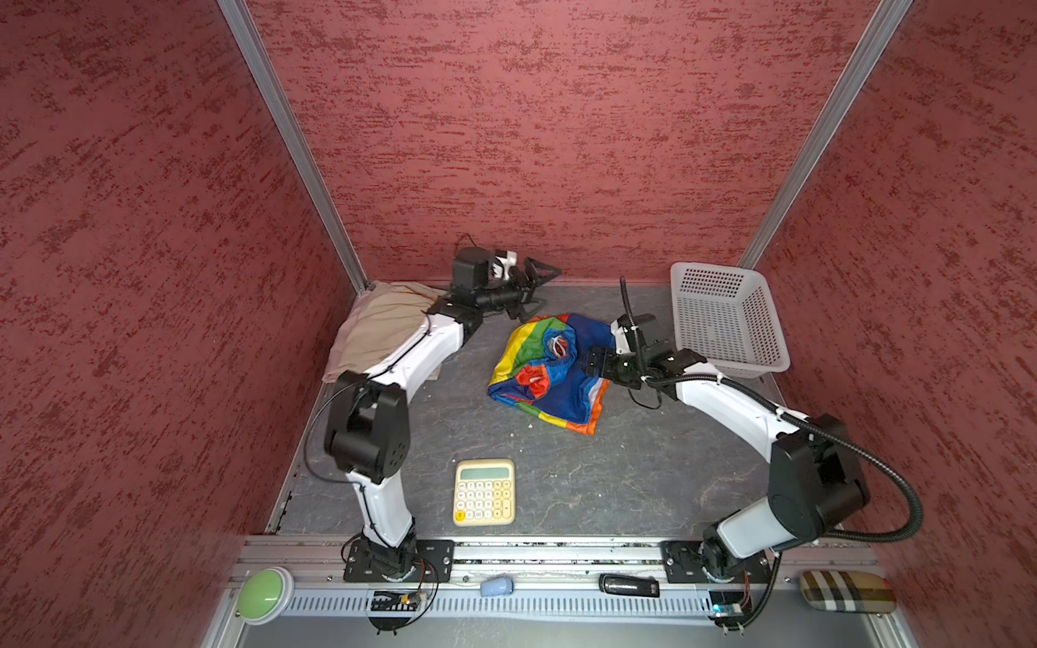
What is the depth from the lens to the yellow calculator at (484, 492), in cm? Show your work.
Edge pixels: (453, 492), (515, 492)
Physical size ≈ 12.9 cm
Apparent size = 515 − 453 = 62 px
Focal length ≈ 390 px
Depth = focal length × physical size / apparent size = 390 × 12.9 / 62 = 81.1 cm
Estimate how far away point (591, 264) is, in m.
1.229
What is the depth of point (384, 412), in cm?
48.3
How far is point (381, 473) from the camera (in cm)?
49.3
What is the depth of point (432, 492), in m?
0.840
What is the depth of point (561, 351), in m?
0.992
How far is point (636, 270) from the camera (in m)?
1.247
